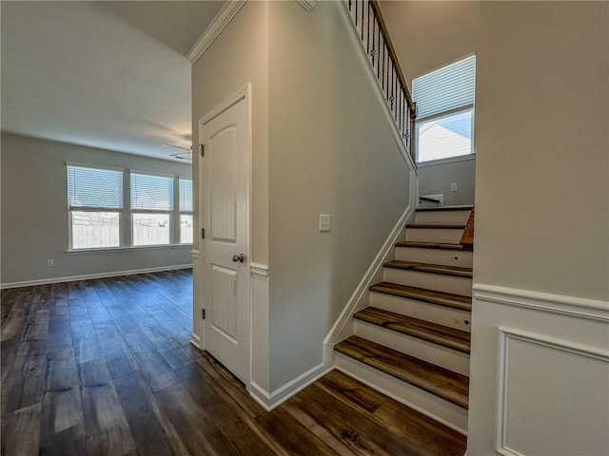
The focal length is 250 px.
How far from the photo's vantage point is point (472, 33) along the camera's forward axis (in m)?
3.48

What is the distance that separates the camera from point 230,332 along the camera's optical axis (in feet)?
6.39

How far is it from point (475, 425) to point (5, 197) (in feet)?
22.3

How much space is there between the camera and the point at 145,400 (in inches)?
65.9

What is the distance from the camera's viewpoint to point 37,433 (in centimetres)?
141

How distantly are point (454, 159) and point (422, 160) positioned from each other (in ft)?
1.55

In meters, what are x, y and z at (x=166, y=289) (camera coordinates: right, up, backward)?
(-2.41, -1.07, -4.43)

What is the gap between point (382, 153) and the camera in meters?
2.50

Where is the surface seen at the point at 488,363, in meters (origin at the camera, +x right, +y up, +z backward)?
(0.81, -0.60, -1.12)

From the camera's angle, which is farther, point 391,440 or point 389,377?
point 389,377

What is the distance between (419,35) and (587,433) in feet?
16.0

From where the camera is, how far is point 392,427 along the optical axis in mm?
1436

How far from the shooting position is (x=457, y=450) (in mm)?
1292

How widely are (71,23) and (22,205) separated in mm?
4196

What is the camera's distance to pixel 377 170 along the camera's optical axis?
95.9 inches

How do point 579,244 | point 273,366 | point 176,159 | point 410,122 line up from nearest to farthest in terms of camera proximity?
point 579,244
point 273,366
point 410,122
point 176,159

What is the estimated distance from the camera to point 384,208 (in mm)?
2531

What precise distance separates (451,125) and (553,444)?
152 inches

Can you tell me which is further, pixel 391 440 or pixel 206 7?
pixel 206 7

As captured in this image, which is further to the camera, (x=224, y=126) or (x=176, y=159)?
(x=176, y=159)

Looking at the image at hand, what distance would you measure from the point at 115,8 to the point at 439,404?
11.2 feet

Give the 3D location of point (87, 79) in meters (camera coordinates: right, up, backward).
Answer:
(-2.33, 1.60, -2.73)

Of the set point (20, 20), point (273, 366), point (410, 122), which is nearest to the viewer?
point (273, 366)
